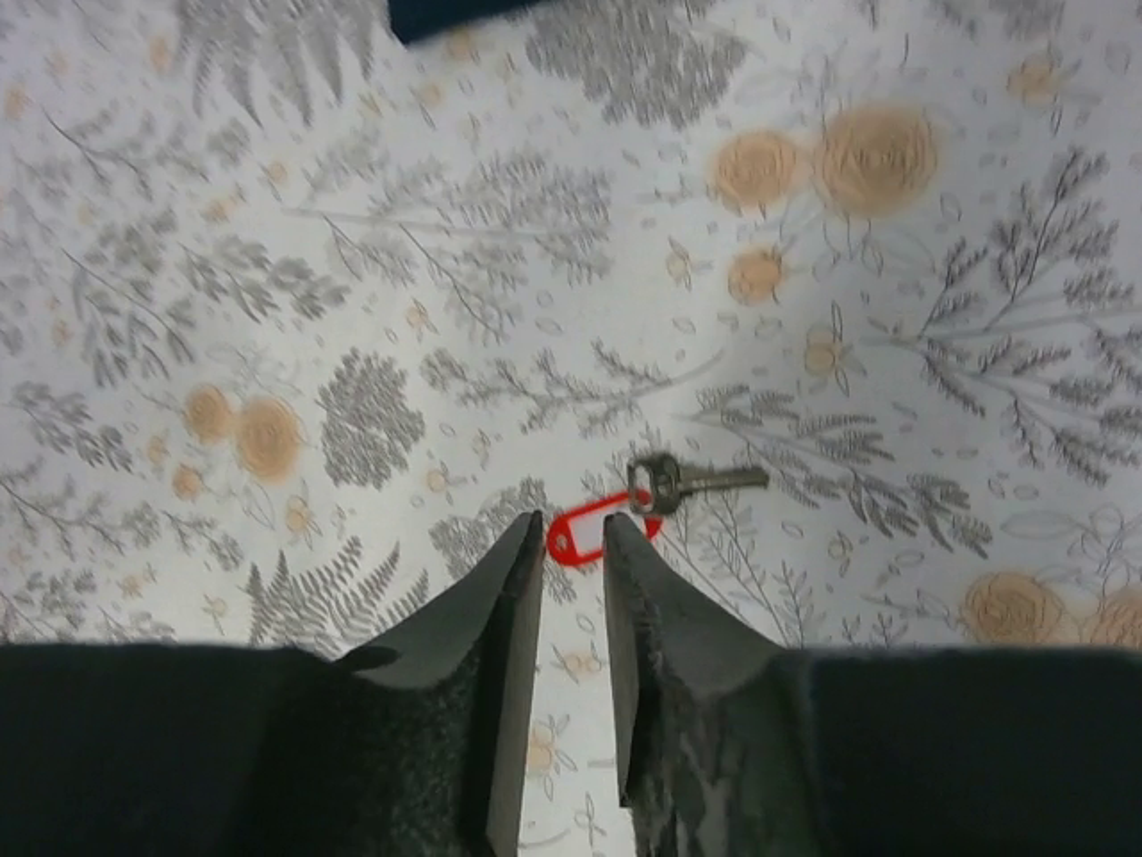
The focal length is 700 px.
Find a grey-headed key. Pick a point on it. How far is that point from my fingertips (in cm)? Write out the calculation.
Where the fingertips would meet: at (574, 524), depth ≈ 14.9 cm
Grey-headed key: at (655, 474), depth ≈ 26.8 cm
Forward = object depth − fingertip depth = 26.8 − 14.9 = 11.9 cm
Right of the fingertips ≈ 3.1 cm
Down from the fingertips ≈ -0.4 cm
Distance = √(forward² + right² + down²) = √(11.9² + 3.1² + (-0.4)²) = 12.3 cm
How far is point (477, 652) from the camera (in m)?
0.075
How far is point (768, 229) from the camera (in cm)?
25.4
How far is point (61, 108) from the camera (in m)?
0.387
